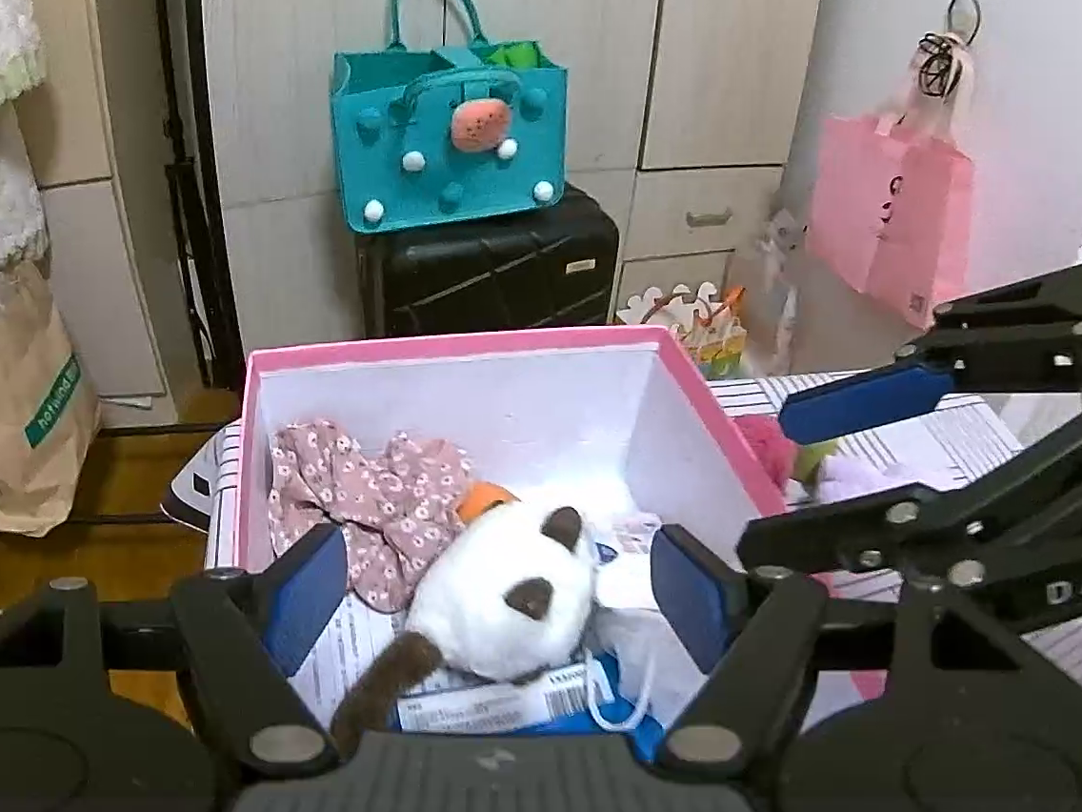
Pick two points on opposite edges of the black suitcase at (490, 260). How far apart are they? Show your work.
True size ≈ 36.1 cm
Opposite edges: (358, 268), (617, 253)
Size in pixels = √((617 − 358)² + (268 − 253)²) = 259 px
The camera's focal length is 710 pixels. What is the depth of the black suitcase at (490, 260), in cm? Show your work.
Depth = focal length × true size ÷ size in pixels = 710 × 36.1 ÷ 259 = 99.0 cm
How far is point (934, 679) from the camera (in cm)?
6.2
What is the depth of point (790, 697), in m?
0.068
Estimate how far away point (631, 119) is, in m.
1.111
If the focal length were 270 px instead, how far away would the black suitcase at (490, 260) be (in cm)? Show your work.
Depth = focal length × true size ÷ size in pixels = 270 × 36.1 ÷ 259 = 37.6 cm
